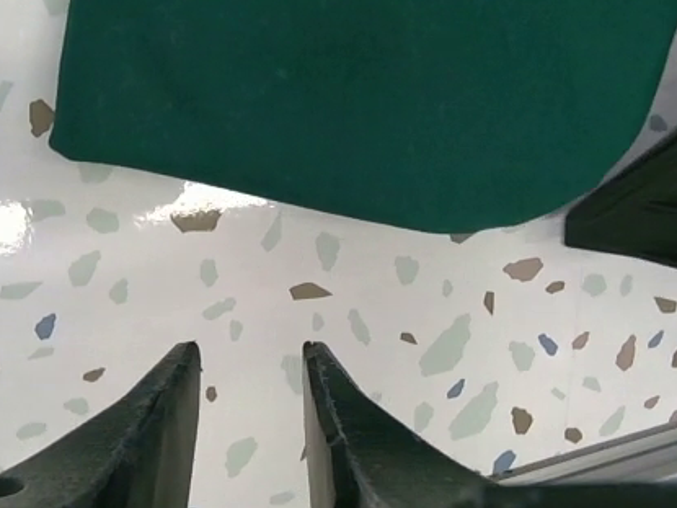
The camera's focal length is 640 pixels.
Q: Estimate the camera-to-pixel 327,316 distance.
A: Approx. 10.8 in.
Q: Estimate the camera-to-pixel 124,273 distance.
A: Approx. 9.3 in.
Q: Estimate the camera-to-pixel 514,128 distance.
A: Approx. 10.7 in.
